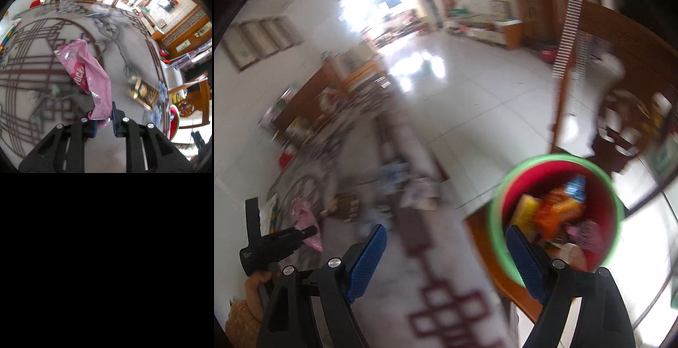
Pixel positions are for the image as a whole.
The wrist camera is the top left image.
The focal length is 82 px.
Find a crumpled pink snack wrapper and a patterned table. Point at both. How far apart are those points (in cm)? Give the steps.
Crumpled pink snack wrapper: pixel (90, 74), depth ≈ 10.8 cm
Patterned table: pixel (39, 74), depth ≈ 12.3 cm
Offset across the image ≈ 11.0 cm
Depth offset = 12.3 − 10.8 = 1.5 cm
Distance = √(offset across the image² + depth offset²) = √(11.0² + 1.5²) = 11.1 cm
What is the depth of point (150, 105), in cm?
15.6
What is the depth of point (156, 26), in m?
1.59
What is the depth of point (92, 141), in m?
0.12
